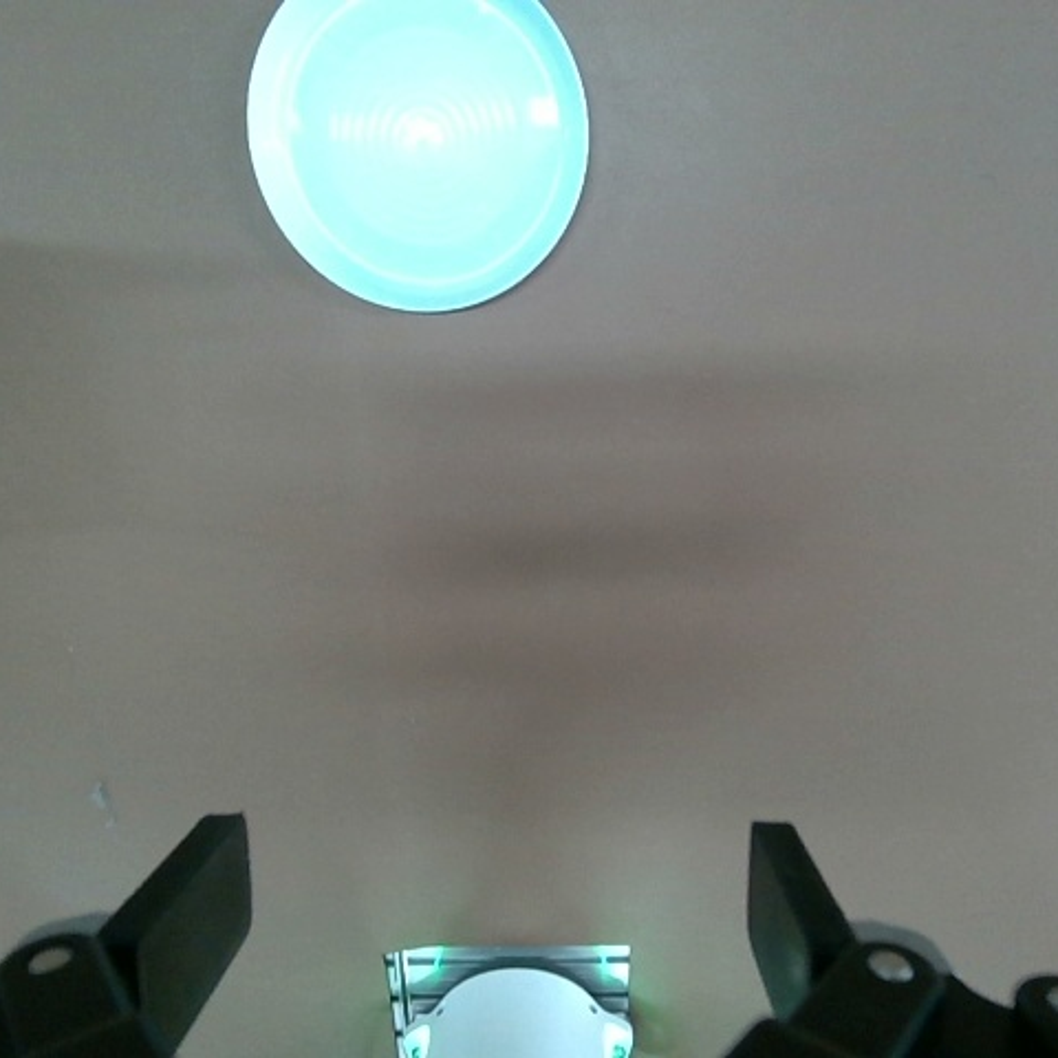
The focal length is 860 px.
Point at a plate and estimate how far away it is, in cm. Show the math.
Location: (417, 126)
Edge pixels: (252, 156), (587, 156)
Apparent size = 587 - 252 = 335 px
Physical size ≈ 18.5 cm
Depth = focal length × physical size / apparent size = 860 × 18.5 / 335 = 47.5 cm
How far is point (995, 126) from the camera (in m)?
0.476
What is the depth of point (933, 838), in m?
0.648
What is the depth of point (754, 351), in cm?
52.1
